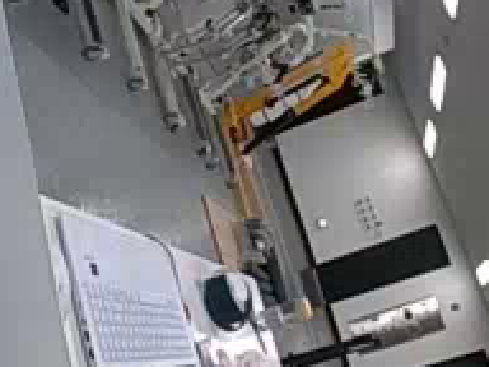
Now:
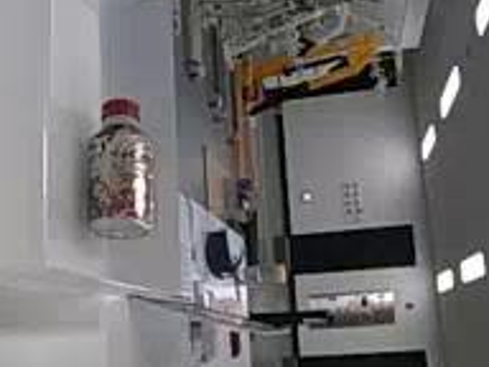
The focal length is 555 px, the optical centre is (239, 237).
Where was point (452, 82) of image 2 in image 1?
[437, 72]
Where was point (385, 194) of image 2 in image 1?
[401, 201]
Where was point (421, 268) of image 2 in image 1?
[457, 266]
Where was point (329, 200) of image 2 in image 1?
[346, 220]
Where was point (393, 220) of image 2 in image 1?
[416, 224]
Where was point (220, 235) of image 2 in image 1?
[219, 282]
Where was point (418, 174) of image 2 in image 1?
[429, 172]
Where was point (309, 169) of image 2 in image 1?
[317, 194]
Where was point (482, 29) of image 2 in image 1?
[454, 12]
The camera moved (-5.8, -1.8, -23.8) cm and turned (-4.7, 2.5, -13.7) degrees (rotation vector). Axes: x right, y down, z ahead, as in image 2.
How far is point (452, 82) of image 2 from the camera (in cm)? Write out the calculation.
Same point in image 1: (437, 72)
Lens distortion: small
Corrected for the turn = (437, 72) rotated by (4.7, -2.5, 13.7) degrees = (454, 75)
Parallax in y = 75 − 82 = -7 px, too small to triangulate
Depth ≈ 724.9 cm
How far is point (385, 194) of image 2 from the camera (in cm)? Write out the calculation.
Same point in image 1: (401, 201)
Lens distortion: small
Corrected for the turn = (401, 201) rotated by (4.7, -2.5, 13.7) degrees = (385, 193)
Parallax in y = 193 − 194 = -1 px, too small to triangulate
Depth ≈ 990.0 cm
